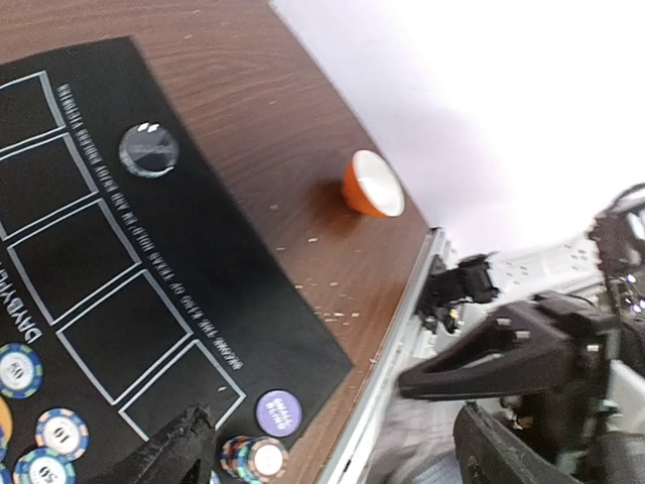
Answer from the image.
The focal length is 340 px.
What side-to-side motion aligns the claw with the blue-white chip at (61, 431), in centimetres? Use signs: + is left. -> +19.4
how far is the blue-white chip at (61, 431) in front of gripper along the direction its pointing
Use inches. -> 1.2
